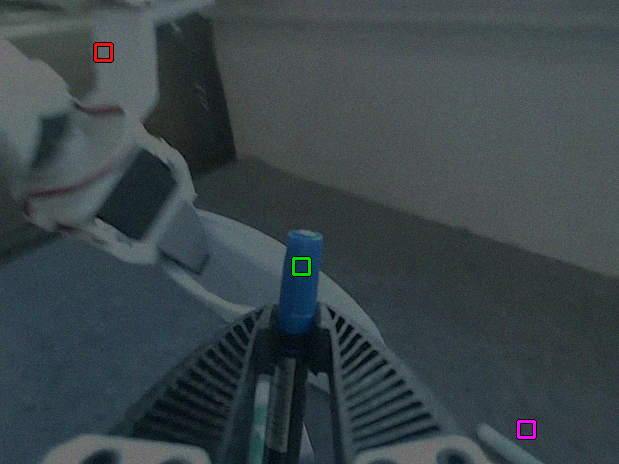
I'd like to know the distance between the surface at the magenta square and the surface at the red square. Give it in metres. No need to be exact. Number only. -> 0.36
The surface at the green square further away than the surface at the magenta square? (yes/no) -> No
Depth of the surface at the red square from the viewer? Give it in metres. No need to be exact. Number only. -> 0.17
